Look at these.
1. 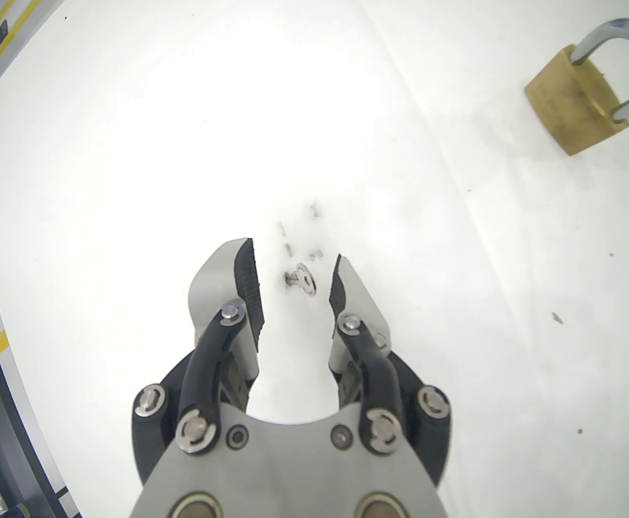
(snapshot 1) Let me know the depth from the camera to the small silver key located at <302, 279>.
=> 16.0 cm
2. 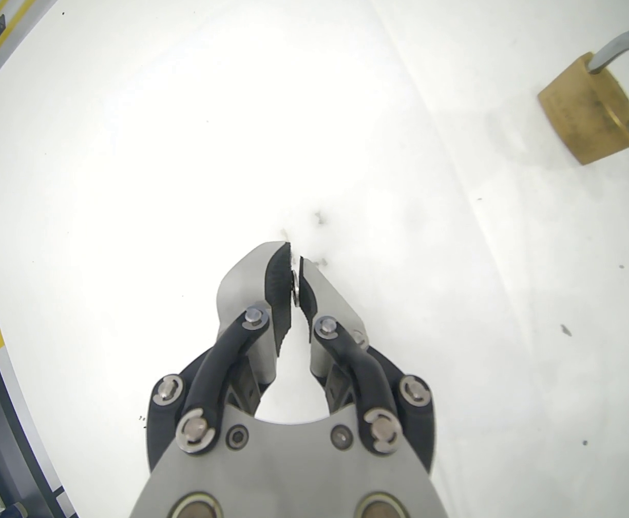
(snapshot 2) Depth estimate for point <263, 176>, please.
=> 16.1 cm
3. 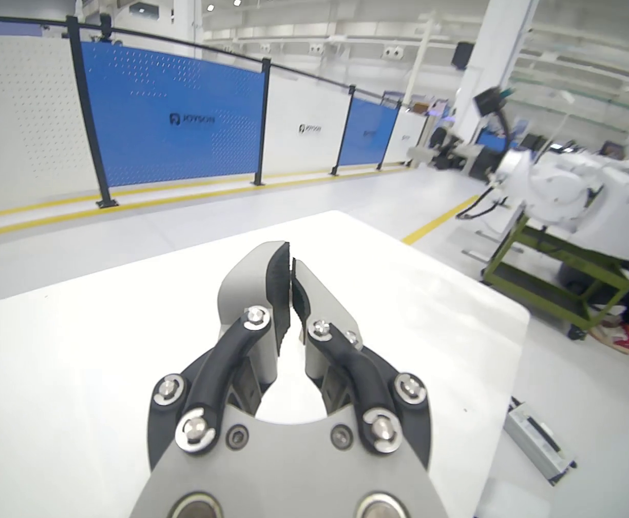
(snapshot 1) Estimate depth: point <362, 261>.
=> 15.5 cm
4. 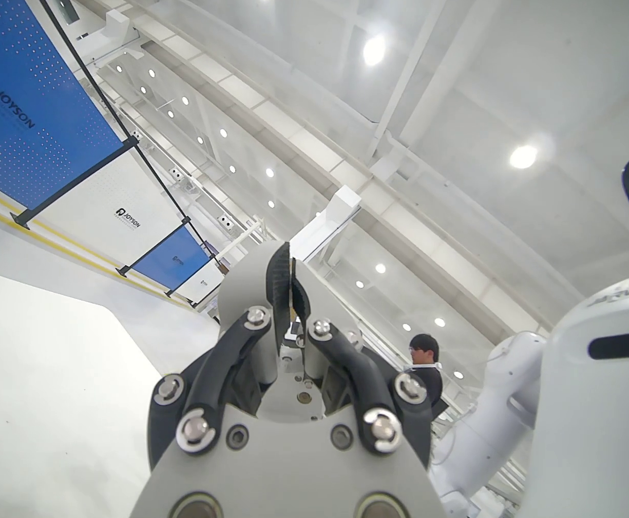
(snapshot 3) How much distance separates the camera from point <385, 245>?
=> 71.1 cm
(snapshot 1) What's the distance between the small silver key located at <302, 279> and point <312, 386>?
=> 7.3 cm
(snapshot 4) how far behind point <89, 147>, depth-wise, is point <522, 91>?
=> 122.8 cm
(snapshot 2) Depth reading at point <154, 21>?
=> 16.6 cm
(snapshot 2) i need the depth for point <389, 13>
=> 14.1 cm
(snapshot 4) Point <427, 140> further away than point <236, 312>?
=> Yes
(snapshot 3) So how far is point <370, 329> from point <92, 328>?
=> 42.6 cm
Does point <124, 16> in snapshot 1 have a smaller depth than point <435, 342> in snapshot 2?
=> No
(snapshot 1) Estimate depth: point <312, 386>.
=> 16.2 cm
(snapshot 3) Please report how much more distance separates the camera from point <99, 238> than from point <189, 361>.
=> 105.2 cm
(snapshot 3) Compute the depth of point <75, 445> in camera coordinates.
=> 20.2 cm
